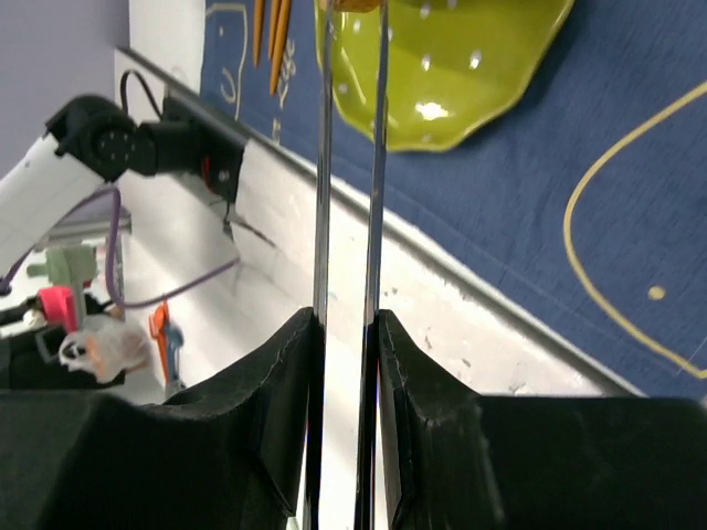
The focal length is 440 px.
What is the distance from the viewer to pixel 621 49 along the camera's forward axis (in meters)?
0.206

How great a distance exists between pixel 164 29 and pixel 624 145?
0.562 metres

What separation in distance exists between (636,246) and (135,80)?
0.688 metres

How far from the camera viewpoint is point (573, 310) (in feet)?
0.826

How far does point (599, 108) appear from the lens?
21.9cm

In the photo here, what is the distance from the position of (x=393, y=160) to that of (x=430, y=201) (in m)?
0.043

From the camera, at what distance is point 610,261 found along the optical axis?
232 mm

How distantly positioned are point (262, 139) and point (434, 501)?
0.437 m

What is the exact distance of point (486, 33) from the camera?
246 millimetres

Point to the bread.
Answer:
(356,3)

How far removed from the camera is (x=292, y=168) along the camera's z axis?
1.365ft

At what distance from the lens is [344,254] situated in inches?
15.36

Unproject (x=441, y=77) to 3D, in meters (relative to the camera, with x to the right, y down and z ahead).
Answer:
(0.050, -0.117, 0.273)

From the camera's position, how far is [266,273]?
510mm

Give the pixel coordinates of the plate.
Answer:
(464, 77)

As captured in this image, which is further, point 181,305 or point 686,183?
point 181,305

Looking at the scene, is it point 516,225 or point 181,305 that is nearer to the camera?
point 516,225

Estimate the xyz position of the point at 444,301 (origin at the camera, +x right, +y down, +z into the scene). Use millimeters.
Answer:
(60, 29, 319)
